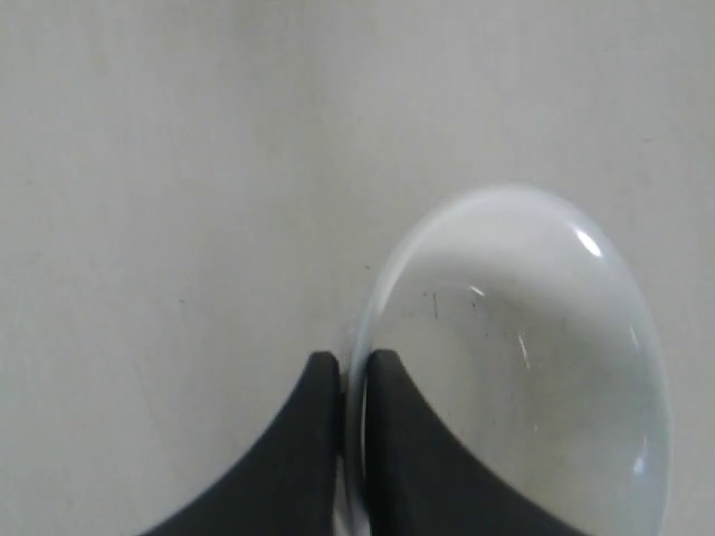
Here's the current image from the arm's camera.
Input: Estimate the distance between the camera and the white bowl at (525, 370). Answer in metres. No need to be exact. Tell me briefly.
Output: Around 0.18 m.
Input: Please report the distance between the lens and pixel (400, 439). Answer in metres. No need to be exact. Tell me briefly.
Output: Estimated at 0.08 m.
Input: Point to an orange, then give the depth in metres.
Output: No orange in view, so I can't say.
